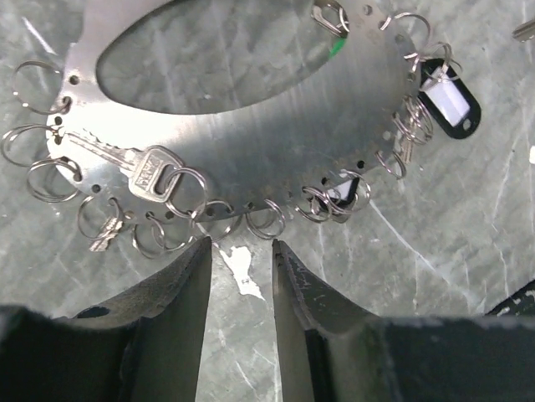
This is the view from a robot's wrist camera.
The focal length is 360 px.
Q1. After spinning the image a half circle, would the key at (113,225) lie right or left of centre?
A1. Right.

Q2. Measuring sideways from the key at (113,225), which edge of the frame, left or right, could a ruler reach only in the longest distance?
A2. Right.

